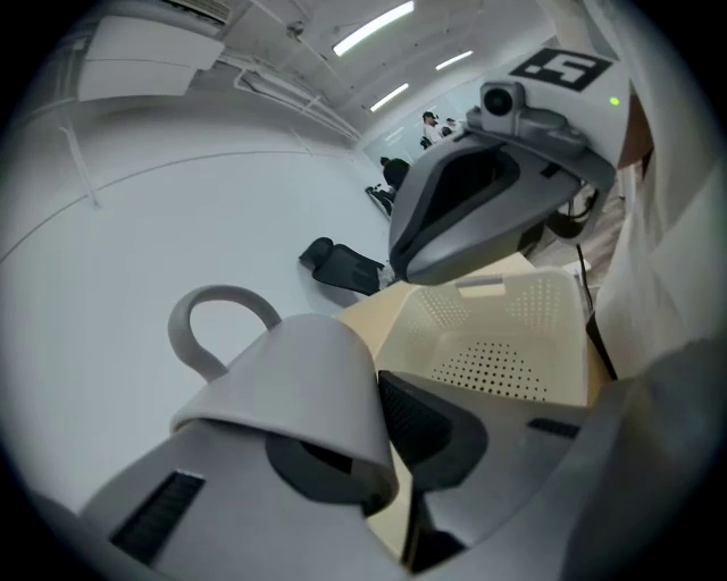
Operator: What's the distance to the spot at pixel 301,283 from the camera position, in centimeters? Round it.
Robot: roughly 107 centimeters
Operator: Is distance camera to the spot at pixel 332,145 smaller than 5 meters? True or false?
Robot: true
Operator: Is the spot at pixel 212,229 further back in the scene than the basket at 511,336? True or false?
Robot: true
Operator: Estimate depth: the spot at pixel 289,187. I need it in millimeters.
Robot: roughly 1329 millimeters
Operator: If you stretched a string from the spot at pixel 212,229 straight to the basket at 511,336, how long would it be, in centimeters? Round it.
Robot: roughly 120 centimeters
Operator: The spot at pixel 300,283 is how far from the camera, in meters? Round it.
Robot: roughly 1.06 meters
